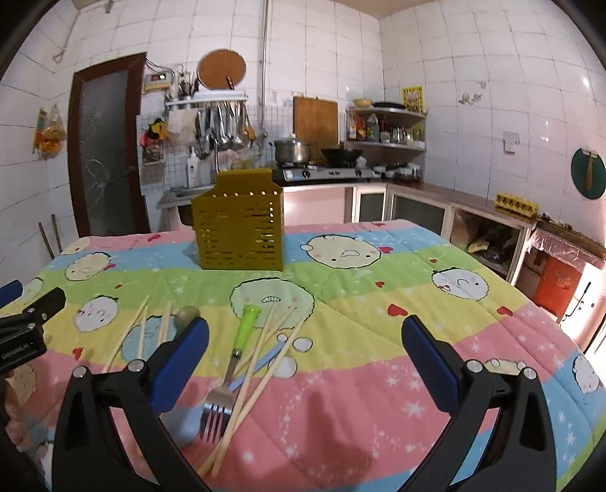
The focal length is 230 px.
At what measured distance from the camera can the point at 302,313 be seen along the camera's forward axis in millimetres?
290

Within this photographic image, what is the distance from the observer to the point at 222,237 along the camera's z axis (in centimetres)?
37.9

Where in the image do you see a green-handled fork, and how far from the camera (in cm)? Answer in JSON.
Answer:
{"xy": [237, 352], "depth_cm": 22.0}

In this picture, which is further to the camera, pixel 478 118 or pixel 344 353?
pixel 478 118

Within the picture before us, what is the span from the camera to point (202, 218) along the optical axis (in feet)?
1.199

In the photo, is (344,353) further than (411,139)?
No

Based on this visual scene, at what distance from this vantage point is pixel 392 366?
0.200 meters

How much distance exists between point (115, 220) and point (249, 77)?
149.6 centimetres

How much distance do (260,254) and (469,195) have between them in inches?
69.24

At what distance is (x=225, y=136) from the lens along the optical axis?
56.41 inches

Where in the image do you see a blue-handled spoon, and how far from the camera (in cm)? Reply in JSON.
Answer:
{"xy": [272, 352], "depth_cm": 22.6}

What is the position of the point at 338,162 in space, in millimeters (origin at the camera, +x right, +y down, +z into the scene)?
(251, -627, 1610)

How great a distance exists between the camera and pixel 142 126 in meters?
1.190

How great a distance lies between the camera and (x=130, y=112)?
1.099m

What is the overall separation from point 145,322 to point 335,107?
2.147 m

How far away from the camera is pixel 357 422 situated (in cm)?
14.8

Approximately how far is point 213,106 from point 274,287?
1.573 m

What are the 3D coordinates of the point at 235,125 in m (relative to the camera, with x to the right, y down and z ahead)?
(-0.498, -0.894, 1.477)
